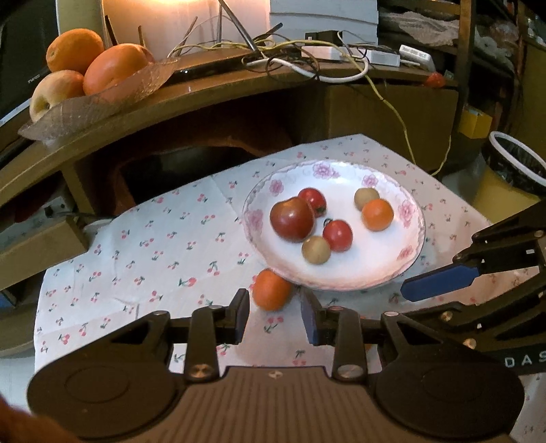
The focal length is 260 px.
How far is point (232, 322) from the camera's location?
4.41 inches

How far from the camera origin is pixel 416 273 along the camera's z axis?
8.71 inches

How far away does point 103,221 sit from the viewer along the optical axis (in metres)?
0.299

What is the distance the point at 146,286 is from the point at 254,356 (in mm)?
132

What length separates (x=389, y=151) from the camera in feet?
1.245

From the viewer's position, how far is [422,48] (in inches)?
19.50

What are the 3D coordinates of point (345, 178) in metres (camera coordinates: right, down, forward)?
(0.087, -0.071, 0.301)

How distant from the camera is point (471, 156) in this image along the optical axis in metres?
0.752

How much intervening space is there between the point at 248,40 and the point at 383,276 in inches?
19.15

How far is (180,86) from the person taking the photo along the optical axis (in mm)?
300

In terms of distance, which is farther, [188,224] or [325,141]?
[325,141]

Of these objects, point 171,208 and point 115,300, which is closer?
point 115,300

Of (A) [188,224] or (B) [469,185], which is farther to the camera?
(B) [469,185]

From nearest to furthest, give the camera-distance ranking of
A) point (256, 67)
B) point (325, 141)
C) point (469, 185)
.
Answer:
point (256, 67), point (325, 141), point (469, 185)

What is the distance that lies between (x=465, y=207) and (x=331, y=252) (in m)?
0.222

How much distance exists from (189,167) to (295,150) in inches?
7.11

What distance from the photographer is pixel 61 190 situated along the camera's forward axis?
0.258 m

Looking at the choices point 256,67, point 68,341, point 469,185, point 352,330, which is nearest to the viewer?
point 352,330

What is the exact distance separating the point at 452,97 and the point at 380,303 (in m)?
0.614

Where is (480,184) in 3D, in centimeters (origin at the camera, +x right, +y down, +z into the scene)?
(63.6, -16.0, 58.3)

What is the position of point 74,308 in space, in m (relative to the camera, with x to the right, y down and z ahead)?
(-0.223, 0.081, 0.209)

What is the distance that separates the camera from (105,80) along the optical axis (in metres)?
0.190

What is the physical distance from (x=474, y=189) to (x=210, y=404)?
1095 mm
